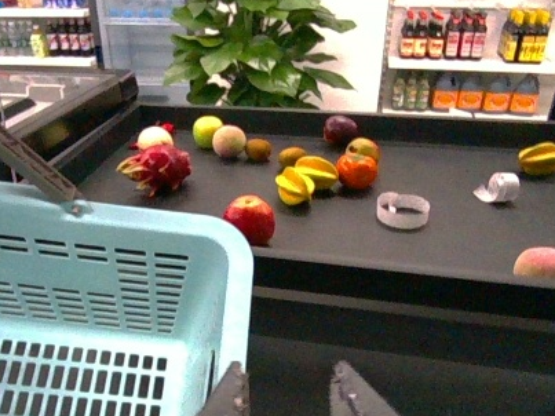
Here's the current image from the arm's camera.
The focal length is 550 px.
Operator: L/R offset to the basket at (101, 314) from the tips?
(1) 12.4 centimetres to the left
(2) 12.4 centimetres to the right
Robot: (1)
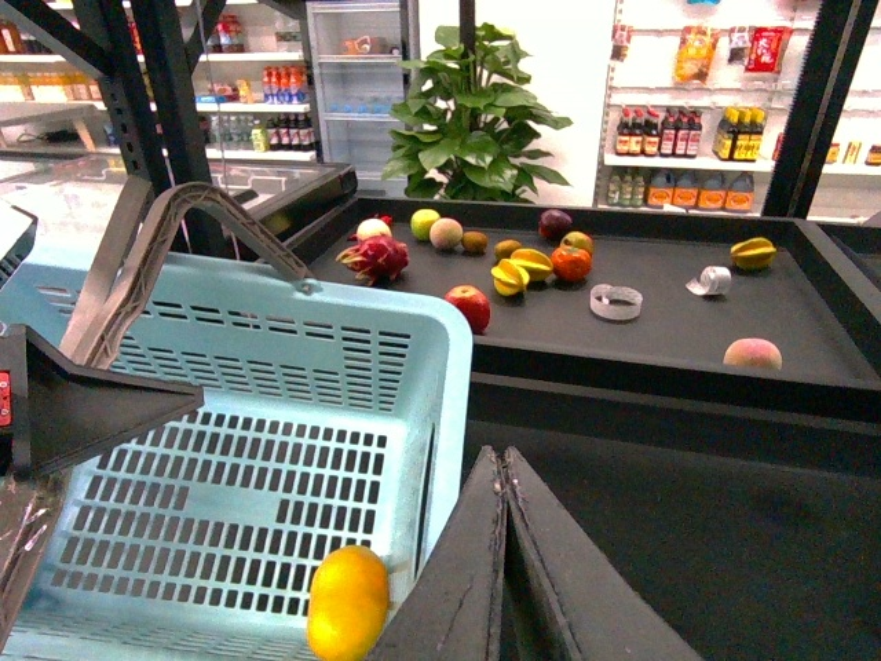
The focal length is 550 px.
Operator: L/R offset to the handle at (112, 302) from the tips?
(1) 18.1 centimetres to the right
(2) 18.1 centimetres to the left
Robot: (2)
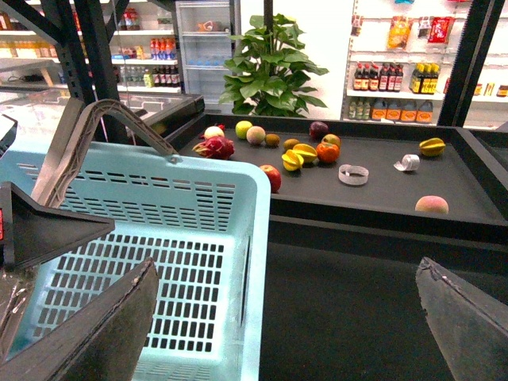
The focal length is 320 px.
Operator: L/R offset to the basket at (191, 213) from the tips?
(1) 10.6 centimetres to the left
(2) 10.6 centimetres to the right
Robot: (1)
